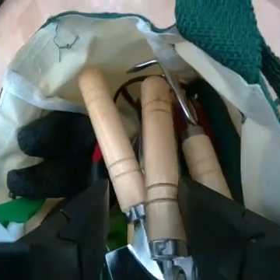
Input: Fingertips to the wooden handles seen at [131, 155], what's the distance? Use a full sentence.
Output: From the end effector fingertips to the wooden handles seen at [131, 155] it is 21 millimetres.
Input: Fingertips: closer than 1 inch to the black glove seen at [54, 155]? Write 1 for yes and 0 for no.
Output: 0
